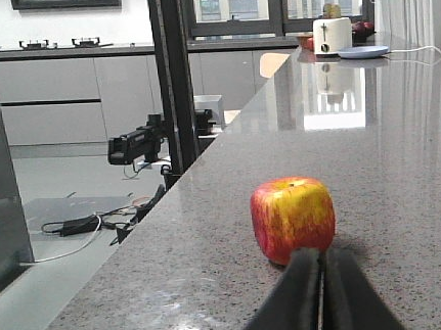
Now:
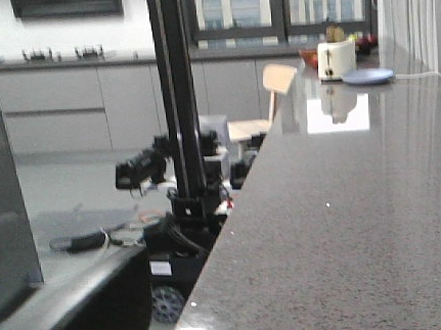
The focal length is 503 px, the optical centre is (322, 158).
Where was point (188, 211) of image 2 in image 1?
hidden
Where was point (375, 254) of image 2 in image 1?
[366, 154]
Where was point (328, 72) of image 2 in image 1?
[324, 46]
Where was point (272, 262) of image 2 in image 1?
[261, 161]
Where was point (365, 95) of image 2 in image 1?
[361, 69]
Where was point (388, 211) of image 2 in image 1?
[381, 129]
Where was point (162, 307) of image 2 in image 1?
hidden
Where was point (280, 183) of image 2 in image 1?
[273, 116]
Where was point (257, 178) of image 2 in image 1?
[249, 113]
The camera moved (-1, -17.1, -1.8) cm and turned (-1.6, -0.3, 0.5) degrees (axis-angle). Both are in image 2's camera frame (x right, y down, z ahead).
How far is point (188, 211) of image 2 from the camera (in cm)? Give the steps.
Same point in image 1: hidden, so can't triangulate
Depth by eye ≈ 223.7 cm
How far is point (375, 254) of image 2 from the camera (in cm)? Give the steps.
Same point in image 1: (366, 154)
Lens distortion: small
With the camera's turn undone = (366, 154) rotated by (1.6, 0.3, -0.5) degrees = (369, 140)
Disparity in y = 140 - 254 = -114 px
Pixels from centre = 140 - 158 = -18 px
Depth = (focal length · move down - pixels from centre · move ahead) / disparity = (503 · (-17.1) - (-18) · (-1.8)) / (-114) = (-8601.3 - 32.4) / (-114) = -8633.7 / (-114) = 75.7 cm
